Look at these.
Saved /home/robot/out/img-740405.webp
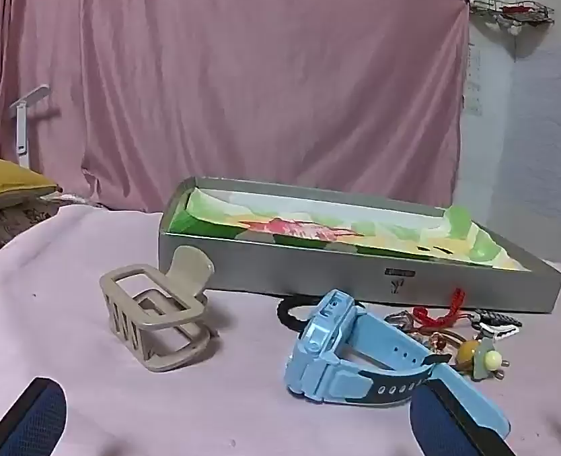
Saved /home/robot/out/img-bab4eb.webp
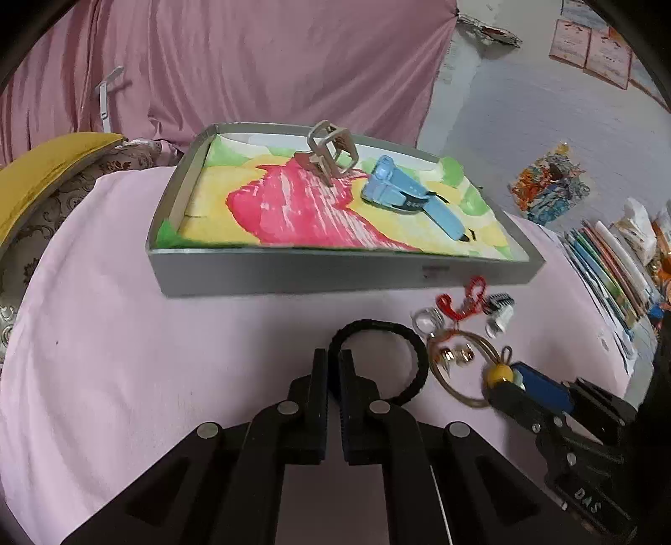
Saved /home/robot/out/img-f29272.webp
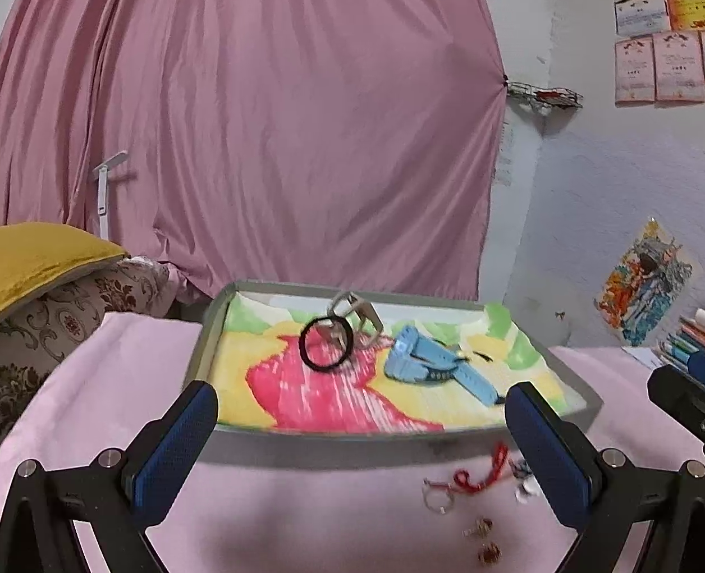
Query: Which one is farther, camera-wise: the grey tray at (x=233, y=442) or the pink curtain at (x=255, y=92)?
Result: the pink curtain
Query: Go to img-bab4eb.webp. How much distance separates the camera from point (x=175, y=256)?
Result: 0.10 m
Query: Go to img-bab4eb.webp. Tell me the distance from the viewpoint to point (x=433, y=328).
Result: 0.16 m
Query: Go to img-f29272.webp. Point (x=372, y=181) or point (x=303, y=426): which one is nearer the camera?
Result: point (x=303, y=426)
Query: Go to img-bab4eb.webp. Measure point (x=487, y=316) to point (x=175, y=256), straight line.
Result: 0.22 m
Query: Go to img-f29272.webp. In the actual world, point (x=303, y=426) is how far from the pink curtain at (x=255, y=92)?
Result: 1.19 m
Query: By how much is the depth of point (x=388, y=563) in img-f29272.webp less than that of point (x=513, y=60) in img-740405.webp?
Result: 1.19 m
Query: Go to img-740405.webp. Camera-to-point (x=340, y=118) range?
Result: 1.34 m
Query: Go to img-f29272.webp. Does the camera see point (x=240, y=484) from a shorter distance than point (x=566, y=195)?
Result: yes
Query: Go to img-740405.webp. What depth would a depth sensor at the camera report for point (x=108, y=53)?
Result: 1.21 m
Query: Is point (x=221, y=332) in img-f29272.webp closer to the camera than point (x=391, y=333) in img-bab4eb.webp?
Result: no
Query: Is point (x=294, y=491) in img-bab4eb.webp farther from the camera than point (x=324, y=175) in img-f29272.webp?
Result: no
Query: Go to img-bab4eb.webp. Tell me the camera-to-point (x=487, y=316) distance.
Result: 0.18 m
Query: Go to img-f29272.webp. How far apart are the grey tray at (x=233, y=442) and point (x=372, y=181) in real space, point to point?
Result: 1.16 m
